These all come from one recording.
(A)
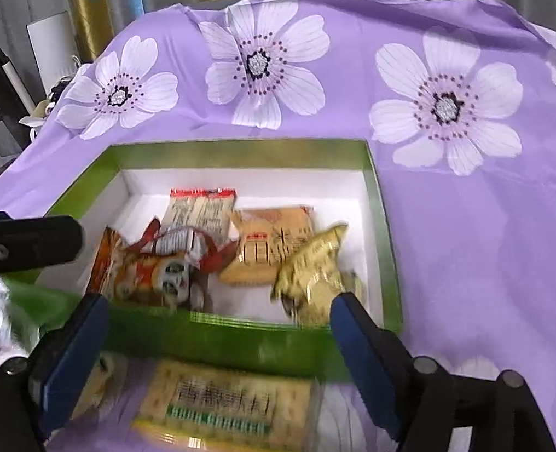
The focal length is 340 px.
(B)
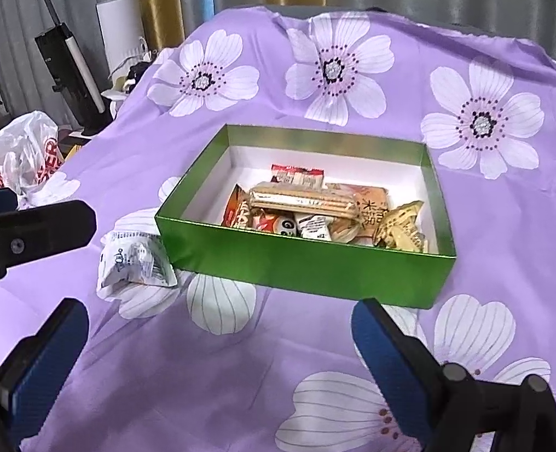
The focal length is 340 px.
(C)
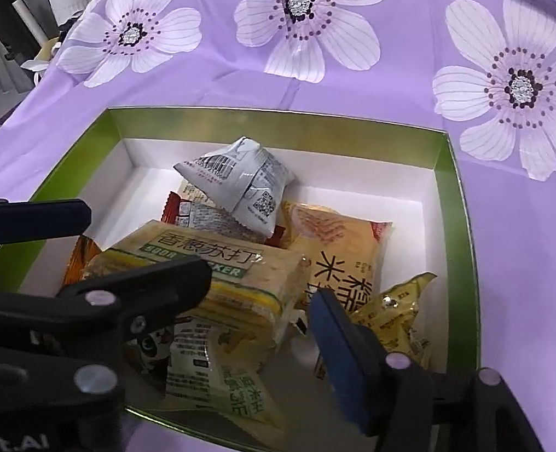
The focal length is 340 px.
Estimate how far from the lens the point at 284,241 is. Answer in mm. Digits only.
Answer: 202
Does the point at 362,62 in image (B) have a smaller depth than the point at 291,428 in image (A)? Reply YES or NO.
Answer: NO
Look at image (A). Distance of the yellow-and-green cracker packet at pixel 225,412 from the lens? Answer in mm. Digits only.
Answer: 170
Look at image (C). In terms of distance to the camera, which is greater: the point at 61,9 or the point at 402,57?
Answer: point at 61,9
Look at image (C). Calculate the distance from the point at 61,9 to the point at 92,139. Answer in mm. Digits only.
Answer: 941
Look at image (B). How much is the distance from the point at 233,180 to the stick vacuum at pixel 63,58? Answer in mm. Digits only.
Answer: 1159
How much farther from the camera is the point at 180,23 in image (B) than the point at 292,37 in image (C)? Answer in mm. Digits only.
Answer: 670
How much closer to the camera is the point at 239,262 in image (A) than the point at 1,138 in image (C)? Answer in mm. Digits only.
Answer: 97
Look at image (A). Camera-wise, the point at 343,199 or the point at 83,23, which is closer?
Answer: point at 343,199
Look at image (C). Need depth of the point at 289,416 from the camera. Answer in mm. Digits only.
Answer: 164
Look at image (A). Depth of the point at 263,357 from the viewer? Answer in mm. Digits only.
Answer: 179
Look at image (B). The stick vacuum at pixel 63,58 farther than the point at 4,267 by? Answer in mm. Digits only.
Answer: 957
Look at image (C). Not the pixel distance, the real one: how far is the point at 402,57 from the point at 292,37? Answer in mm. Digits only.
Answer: 145
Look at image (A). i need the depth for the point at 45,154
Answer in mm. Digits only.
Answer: 458
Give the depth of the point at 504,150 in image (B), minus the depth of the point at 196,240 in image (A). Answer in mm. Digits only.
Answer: 227
